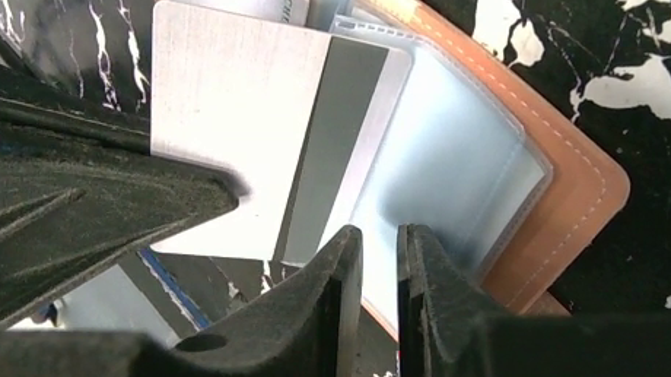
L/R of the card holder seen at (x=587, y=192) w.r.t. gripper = right
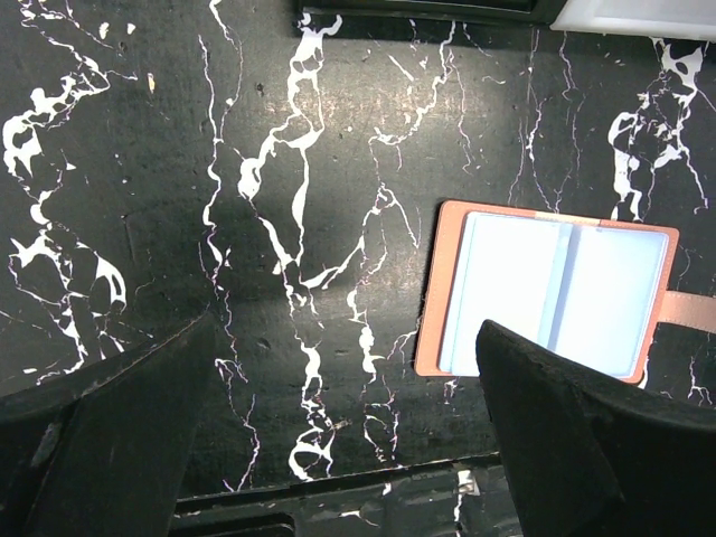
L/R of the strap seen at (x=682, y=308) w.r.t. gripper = right
